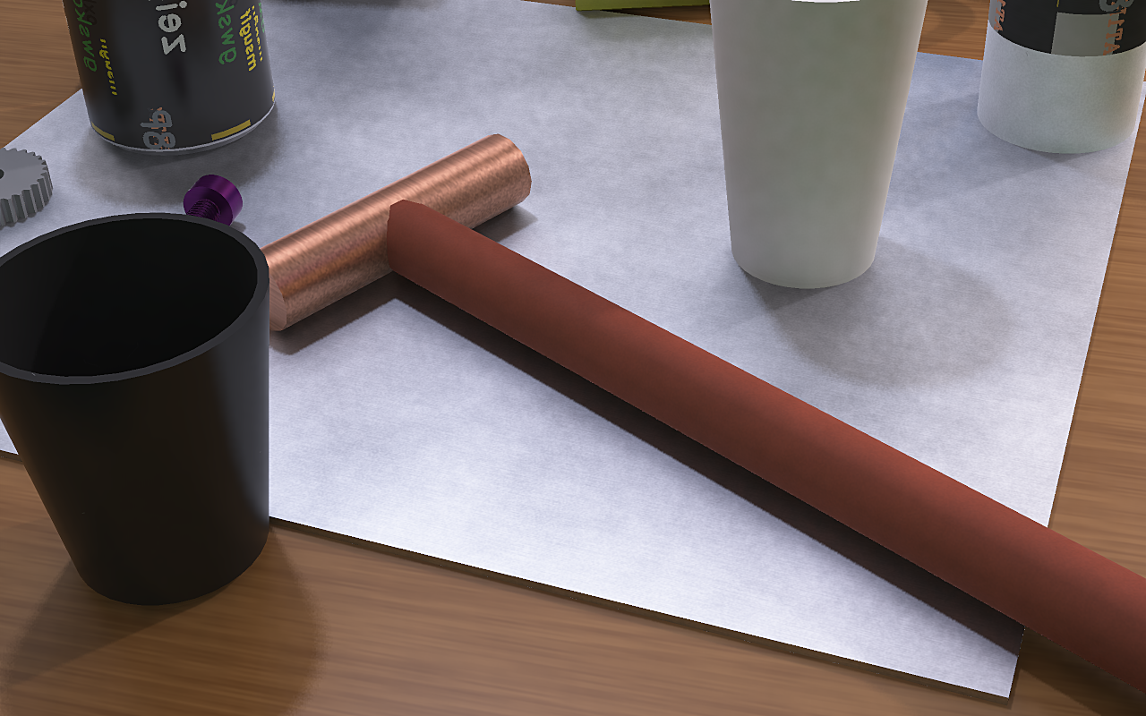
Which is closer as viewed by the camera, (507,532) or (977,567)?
(977,567)

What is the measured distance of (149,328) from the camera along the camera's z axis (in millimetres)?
462

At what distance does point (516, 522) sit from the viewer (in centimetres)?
46.8

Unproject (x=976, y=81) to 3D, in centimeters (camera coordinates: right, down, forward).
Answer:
(16.4, -11.2, 67.6)

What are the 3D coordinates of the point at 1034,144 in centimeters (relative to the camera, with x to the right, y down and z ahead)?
(17.4, -8.1, 62.8)

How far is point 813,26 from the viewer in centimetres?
49.2

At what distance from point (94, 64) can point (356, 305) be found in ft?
0.52

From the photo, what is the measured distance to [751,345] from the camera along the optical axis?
20.98 inches

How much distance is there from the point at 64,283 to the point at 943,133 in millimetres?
347

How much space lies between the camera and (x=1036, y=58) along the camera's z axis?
60.9cm

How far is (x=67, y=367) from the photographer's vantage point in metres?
0.46

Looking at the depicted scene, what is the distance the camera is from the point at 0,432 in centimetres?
50.9

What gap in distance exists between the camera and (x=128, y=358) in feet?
1.52

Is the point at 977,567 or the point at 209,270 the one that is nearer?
the point at 977,567

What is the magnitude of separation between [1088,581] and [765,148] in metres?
0.18

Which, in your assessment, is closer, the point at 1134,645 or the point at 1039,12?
the point at 1134,645

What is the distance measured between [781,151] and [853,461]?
4.78 inches
